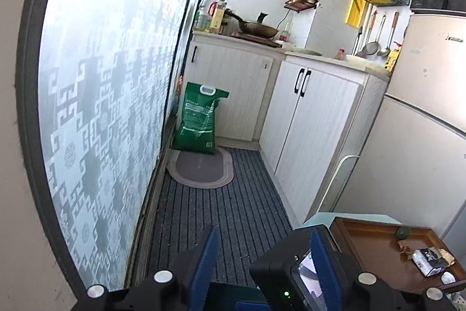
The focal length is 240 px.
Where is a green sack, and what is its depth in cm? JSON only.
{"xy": [196, 133], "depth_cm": 139.0}
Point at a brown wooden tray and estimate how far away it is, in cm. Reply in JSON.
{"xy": [371, 242], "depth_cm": 37.7}
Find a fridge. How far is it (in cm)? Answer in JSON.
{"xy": [442, 150], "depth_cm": 45.2}
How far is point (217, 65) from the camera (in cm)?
135.2
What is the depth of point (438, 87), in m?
0.461
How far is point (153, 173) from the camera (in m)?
0.896
